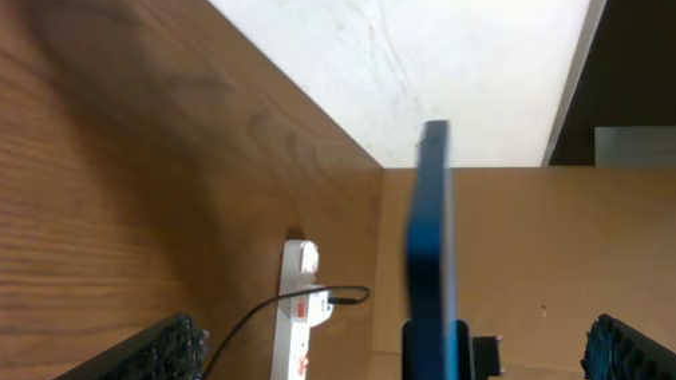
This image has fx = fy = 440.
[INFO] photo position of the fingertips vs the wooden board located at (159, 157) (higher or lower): Lower.
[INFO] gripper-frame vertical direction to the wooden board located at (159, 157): Down.
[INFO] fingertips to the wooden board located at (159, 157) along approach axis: 269 mm.
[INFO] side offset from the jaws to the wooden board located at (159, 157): Left 203 mm.
